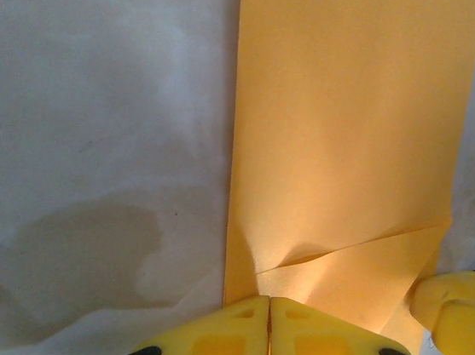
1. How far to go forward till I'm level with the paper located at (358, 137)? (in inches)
1.0 inches in the pointing direction.
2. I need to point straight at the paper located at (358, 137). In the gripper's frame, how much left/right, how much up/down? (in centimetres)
Move 2.5 centimetres right and 4.3 centimetres up.
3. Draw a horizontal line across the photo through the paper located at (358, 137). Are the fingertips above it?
No.
